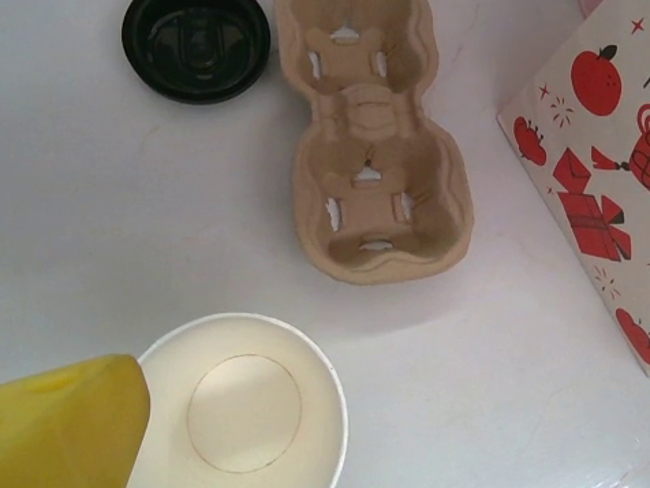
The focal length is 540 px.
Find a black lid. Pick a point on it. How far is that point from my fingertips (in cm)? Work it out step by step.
Where the fingertips would meet: at (413, 381), depth ≈ 9.4 cm
Black lid: at (195, 32), depth ≈ 35.9 cm
Forward = object depth - fingertip depth = 35.9 - 9.4 = 26.5 cm
Right of the fingertips ≈ -14.2 cm
Down from the fingertips ≈ -13.5 cm
Straight-line distance = √(forward² + right² + down²) = √(26.5² + (-14.2)² + (-13.5)²) = 33.0 cm
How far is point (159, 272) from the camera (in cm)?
31.2
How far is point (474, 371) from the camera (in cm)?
33.5
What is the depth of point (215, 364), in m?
0.29
